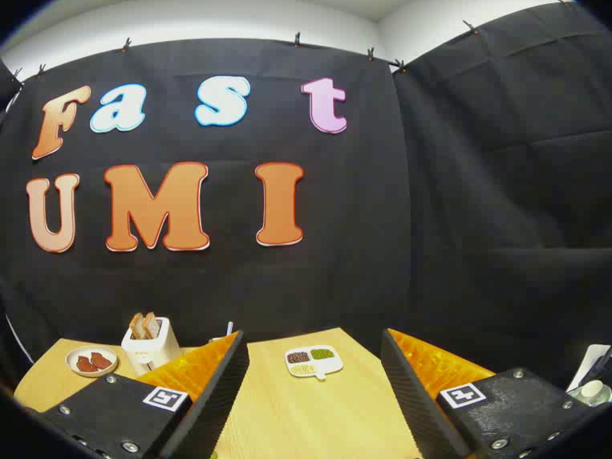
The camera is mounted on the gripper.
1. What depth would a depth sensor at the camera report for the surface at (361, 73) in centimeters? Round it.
99 centimeters.
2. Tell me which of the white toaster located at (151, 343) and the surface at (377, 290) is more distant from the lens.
The surface at (377, 290).
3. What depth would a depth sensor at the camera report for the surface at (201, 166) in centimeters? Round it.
76 centimeters.
